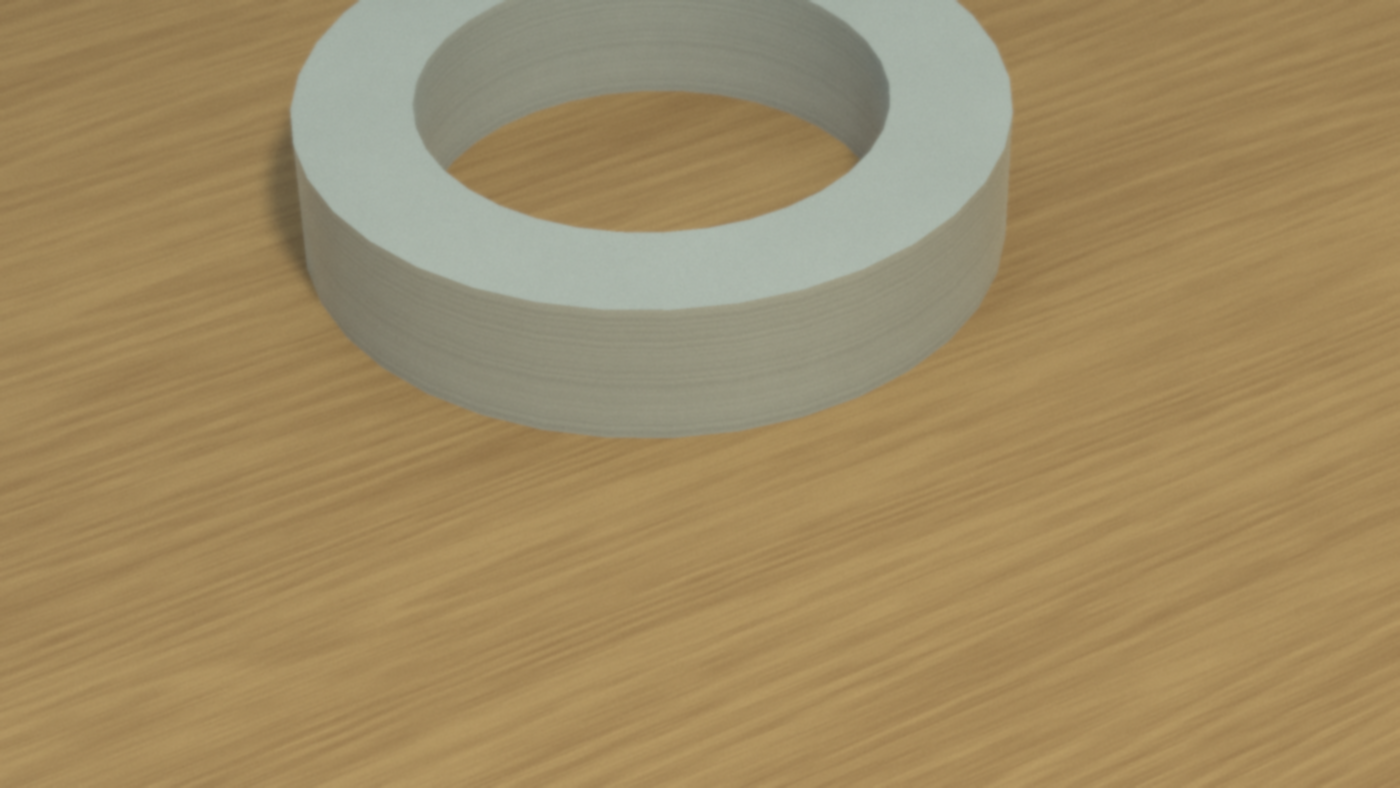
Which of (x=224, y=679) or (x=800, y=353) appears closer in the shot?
(x=224, y=679)

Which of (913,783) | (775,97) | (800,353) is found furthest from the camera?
(775,97)

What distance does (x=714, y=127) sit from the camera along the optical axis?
20.87 inches

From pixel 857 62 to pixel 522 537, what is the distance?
4.38 inches

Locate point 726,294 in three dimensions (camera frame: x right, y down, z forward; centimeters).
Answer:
(0.4, -1.4, 45.3)

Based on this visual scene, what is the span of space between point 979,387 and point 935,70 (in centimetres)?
5.7

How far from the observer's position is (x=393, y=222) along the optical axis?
0.468 metres

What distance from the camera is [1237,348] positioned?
48.0 centimetres

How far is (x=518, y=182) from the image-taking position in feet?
1.699

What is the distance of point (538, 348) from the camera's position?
0.457 meters

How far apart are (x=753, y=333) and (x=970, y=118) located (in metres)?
0.059

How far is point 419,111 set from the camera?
1.648 feet

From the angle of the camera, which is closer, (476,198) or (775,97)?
(476,198)

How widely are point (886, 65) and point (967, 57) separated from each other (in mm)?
13

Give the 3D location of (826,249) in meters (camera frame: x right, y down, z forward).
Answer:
(0.019, -0.021, 0.461)

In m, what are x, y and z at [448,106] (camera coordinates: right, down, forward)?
(-0.042, -0.048, 0.516)

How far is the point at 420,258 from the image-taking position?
46.1cm

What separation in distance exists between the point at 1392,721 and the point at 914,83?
0.447 ft

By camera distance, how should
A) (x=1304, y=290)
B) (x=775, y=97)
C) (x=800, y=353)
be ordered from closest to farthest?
(x=800, y=353) → (x=1304, y=290) → (x=775, y=97)

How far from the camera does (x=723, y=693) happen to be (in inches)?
16.61

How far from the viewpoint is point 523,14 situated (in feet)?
1.711
